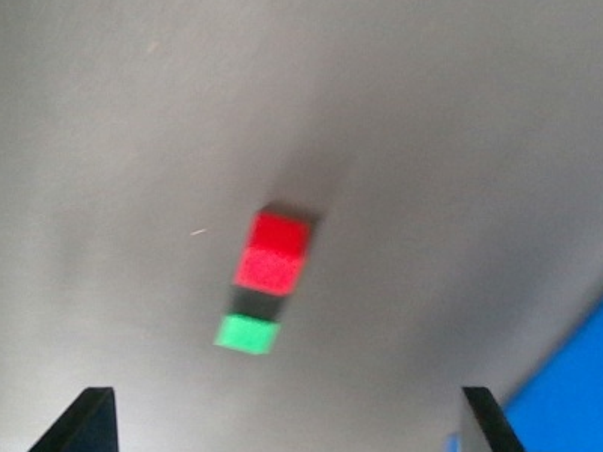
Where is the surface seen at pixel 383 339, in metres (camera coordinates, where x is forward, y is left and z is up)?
(0.464, -0.065, -0.090)

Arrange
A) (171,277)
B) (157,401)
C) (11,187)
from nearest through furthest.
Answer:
(11,187) → (171,277) → (157,401)

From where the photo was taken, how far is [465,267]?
40.7 cm

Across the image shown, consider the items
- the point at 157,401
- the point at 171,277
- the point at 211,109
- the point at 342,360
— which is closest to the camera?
the point at 211,109

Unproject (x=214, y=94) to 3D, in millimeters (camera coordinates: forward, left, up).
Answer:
(331, 49, 75)

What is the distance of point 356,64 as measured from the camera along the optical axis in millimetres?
313

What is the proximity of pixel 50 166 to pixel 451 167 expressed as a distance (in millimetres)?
251

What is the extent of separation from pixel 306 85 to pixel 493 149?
118mm

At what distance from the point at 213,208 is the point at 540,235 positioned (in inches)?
8.57

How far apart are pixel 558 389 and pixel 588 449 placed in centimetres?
5.7

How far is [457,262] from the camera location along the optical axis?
0.405m

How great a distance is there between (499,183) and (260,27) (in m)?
0.174

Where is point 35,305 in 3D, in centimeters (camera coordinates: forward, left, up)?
(45.9, 20.7, -6.1)

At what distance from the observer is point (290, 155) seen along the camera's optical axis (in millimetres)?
356

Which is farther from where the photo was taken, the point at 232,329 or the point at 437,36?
the point at 232,329

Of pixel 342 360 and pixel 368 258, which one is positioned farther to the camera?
pixel 342 360

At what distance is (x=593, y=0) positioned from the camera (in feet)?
0.930

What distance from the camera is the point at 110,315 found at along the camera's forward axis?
1.514 ft

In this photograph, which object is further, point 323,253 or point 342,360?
point 342,360

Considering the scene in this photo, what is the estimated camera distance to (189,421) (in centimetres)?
55.6

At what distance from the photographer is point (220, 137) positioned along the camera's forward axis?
0.350m

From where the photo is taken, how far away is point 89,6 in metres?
0.301

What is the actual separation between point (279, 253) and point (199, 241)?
2.94 inches
